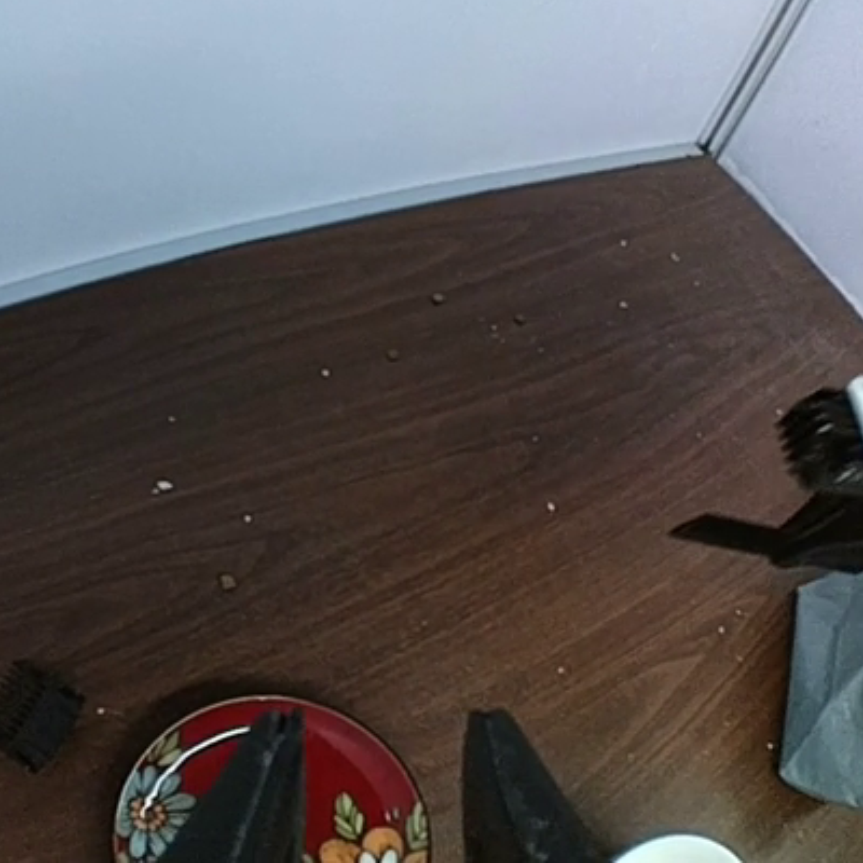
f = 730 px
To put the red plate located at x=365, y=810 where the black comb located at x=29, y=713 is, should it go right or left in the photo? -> left
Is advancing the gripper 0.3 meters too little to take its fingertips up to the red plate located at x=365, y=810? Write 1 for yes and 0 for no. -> 0
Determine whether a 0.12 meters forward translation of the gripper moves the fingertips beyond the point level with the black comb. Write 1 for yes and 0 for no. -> 0
